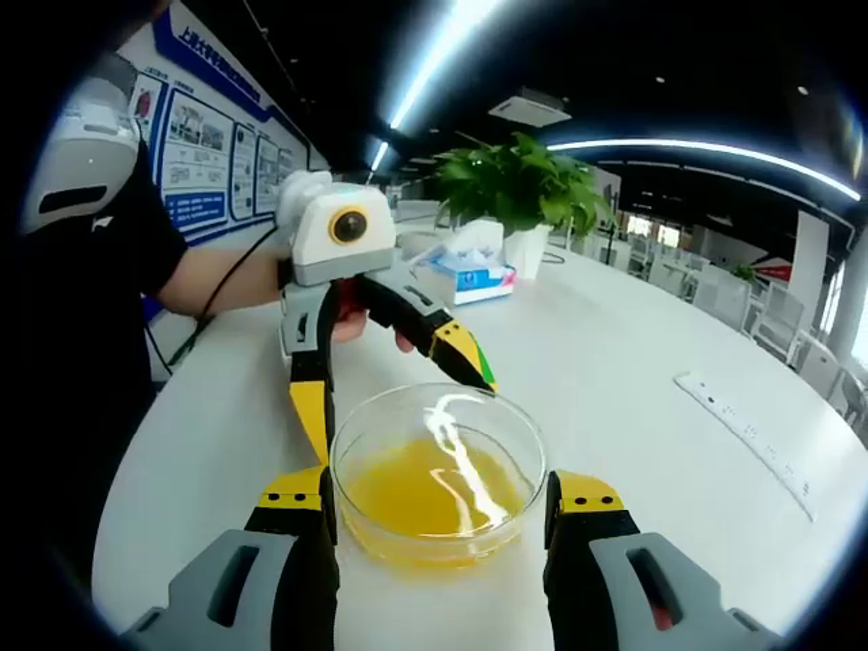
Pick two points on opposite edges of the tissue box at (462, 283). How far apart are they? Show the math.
True size: about 5.9 cm
Edge pixels: (460, 304), (465, 263)
Size in pixels = sqrt((465 - 460)^2 + (304 - 263)^2) = 41 px
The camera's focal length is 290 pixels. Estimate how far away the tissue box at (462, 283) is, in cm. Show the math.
Distance from the camera = focal length * true size / size in pixels = 290 * 5.9 / 41 = 41.7 cm
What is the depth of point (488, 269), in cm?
43.0
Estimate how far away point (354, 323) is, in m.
0.23
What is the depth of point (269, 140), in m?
2.66
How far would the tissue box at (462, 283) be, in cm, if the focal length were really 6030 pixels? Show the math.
Distance from the camera = focal length * true size / size in pixels = 6030 * 5.9 / 41 = 867.7 cm
